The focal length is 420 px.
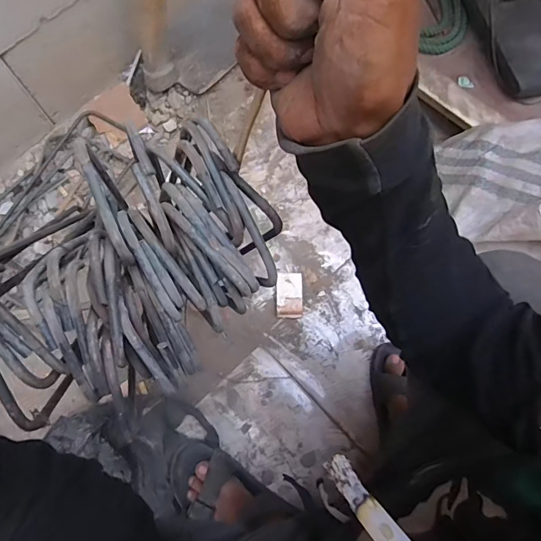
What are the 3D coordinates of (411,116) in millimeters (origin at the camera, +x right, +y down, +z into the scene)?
(65, -71, 200)

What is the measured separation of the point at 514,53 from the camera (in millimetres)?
779

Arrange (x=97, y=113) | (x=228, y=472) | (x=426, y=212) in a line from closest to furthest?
(x=426, y=212) < (x=228, y=472) < (x=97, y=113)

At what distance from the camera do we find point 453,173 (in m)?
0.775

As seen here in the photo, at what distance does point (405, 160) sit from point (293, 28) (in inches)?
3.19

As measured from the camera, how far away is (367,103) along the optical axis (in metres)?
0.185

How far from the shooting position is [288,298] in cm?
77.5

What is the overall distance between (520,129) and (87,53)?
0.809 metres

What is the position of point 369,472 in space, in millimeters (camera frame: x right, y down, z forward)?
(164, 337, 710)

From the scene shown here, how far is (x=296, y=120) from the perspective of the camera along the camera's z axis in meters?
0.215

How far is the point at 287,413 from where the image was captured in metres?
0.740

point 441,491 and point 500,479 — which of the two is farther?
point 441,491

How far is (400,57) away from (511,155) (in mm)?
667

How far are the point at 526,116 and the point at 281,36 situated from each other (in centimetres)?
78.9

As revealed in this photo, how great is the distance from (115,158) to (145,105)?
131 millimetres

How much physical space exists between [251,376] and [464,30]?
0.765 meters

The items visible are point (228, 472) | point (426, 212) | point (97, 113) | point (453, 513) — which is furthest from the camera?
point (97, 113)

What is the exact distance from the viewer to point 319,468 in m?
0.711

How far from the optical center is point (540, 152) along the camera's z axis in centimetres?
71.3

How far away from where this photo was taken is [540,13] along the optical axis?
0.806m

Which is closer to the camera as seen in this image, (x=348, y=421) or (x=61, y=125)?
(x=348, y=421)

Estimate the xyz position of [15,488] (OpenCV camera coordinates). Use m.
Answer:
(-0.132, 0.113, 0.209)

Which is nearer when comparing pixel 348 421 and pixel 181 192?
pixel 181 192
